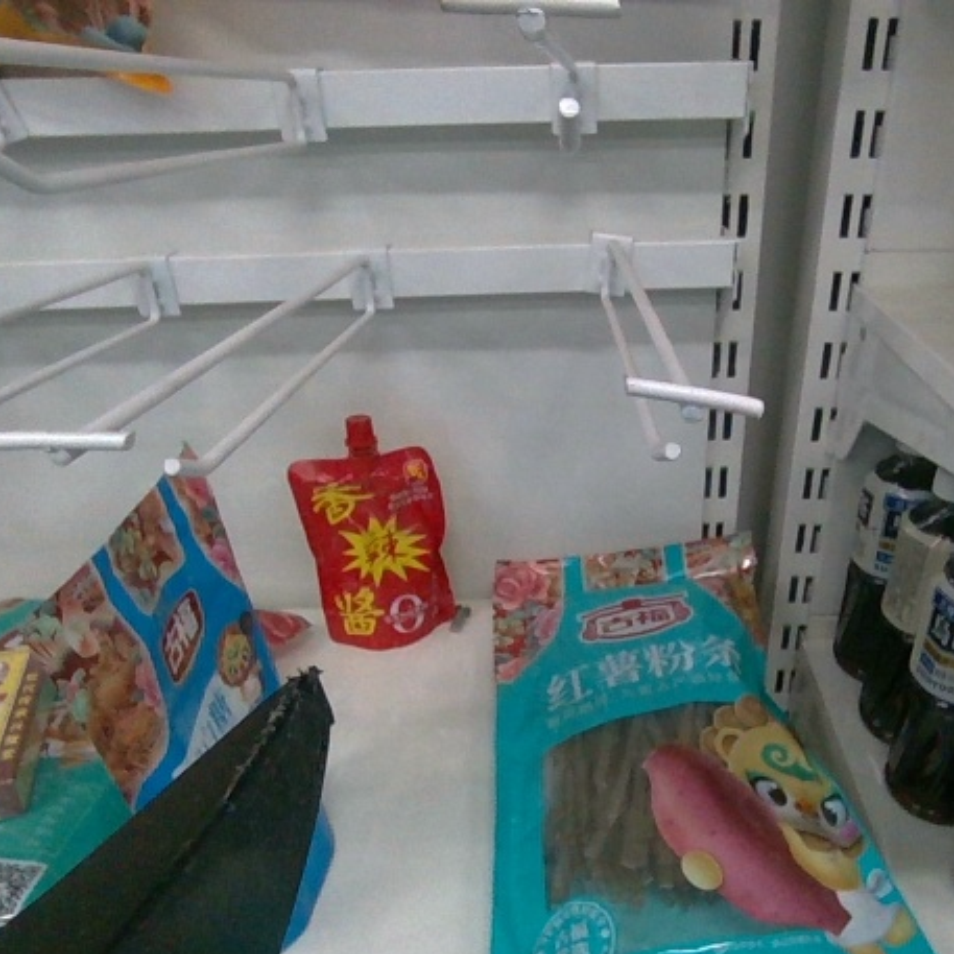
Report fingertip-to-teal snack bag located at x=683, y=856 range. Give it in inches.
The separation between the fingertips and the teal snack bag located at x=683, y=856 measures 13 inches.
